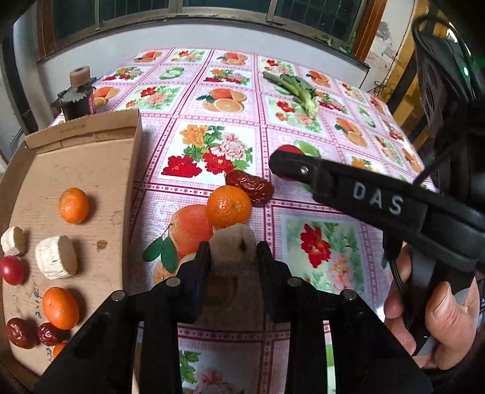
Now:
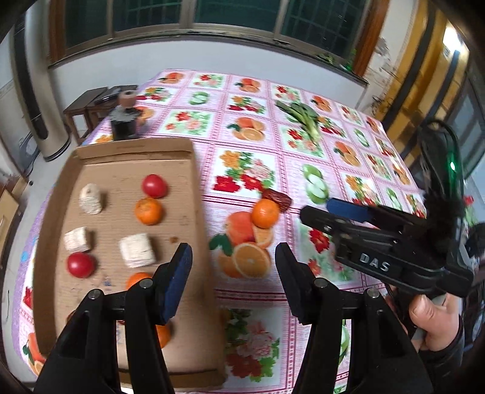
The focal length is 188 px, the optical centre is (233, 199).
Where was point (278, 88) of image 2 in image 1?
[268, 61]
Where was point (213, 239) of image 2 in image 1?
[151, 246]
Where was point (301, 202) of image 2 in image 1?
[290, 190]
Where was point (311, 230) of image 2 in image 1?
[303, 233]
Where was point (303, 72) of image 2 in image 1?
[300, 54]
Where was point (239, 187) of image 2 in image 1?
[200, 170]
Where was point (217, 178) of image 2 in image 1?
[170, 159]
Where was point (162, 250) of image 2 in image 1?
[85, 258]
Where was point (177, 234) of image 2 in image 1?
[106, 237]
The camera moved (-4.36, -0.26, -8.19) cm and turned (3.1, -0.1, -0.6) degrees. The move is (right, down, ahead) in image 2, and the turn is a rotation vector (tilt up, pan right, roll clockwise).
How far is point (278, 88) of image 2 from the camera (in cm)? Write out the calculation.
In image 1: (268, 61)
Lens distortion: too large to triangulate
Depth ≈ 51.4 cm
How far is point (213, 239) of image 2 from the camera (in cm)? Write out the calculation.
In image 1: (151, 246)
Lens distortion: too large to triangulate
Depth ≈ 21.9 cm
